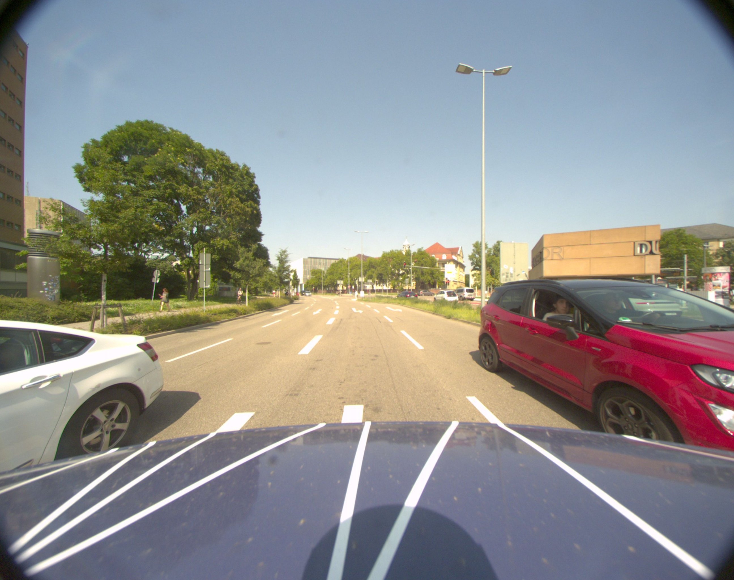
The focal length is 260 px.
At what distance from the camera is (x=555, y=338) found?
9.51 feet

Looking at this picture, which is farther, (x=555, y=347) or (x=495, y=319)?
(x=495, y=319)

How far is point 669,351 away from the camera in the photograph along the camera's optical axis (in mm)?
2307

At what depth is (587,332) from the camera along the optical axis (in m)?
3.56

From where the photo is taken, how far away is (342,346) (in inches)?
311

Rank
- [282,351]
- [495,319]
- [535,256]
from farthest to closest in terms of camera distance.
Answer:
1. [535,256]
2. [282,351]
3. [495,319]

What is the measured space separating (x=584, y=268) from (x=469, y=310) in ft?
69.0

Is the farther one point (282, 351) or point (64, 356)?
point (282, 351)

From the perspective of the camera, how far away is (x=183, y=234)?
25.1 metres

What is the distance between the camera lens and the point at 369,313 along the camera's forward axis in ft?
61.2

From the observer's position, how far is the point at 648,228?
2473cm

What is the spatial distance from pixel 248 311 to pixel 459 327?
1450 cm

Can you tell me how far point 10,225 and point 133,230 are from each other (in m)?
50.6

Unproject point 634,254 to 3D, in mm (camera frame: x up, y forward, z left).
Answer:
(3798, 25243, -26075)

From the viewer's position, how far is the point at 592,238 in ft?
87.4

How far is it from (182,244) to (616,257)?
147 feet

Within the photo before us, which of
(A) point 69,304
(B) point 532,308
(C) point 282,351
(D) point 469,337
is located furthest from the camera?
(A) point 69,304

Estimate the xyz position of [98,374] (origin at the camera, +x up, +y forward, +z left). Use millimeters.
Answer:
(-775, 2461, 2575)

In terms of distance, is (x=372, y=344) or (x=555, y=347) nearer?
(x=555, y=347)

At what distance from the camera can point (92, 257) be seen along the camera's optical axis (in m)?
8.65

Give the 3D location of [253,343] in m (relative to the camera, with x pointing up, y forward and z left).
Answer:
(-1.72, 8.67, 3.89)

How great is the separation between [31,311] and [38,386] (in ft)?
48.2

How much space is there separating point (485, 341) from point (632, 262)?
1253 inches
